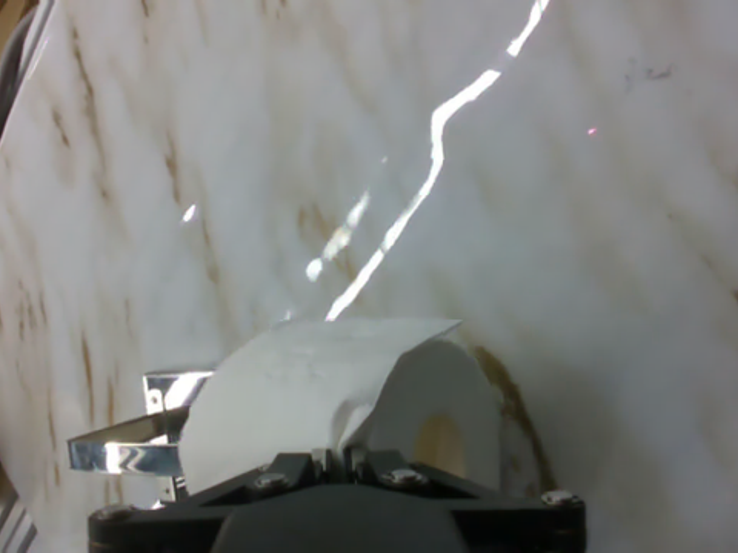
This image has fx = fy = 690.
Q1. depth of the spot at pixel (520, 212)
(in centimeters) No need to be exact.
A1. 35

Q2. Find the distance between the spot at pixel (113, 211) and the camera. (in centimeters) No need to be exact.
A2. 53

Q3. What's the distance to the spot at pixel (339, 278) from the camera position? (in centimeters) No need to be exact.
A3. 41

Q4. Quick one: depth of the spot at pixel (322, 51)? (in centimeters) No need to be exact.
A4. 42

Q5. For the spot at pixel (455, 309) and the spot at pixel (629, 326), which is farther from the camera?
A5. spot at pixel (455, 309)

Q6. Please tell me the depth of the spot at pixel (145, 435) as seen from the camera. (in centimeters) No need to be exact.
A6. 42

